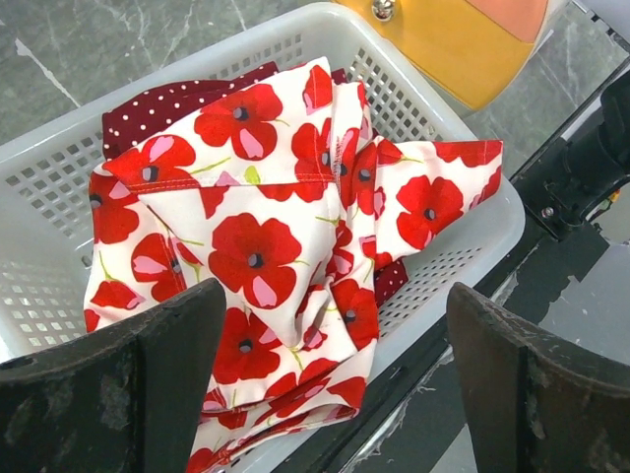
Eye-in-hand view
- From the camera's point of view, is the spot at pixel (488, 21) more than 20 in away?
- No
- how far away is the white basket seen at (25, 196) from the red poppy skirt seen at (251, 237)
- About 16.7 cm
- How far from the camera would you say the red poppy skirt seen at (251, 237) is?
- About 27.8 cm
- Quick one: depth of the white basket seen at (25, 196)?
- About 31.3 cm
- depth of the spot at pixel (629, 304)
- About 42.5 cm
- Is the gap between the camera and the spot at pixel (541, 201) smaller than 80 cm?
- Yes
